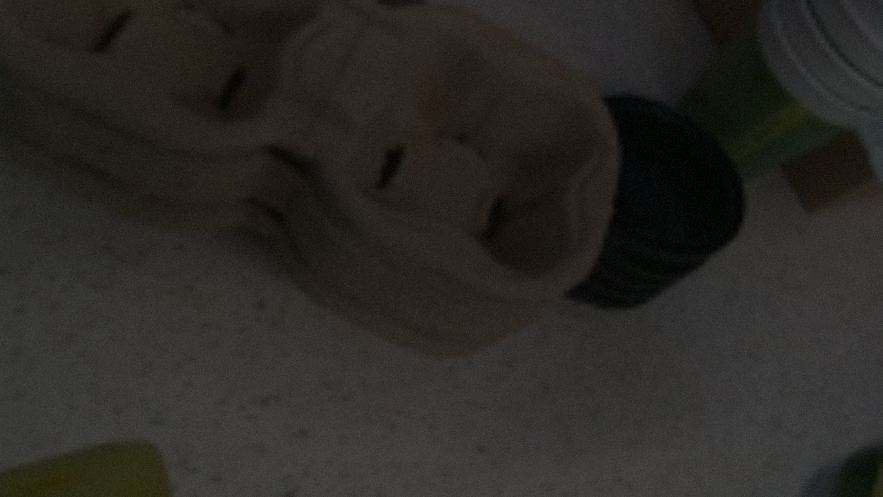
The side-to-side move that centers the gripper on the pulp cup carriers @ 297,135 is 7.0 cm to the left.
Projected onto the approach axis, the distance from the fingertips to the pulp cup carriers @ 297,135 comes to 16.6 cm.
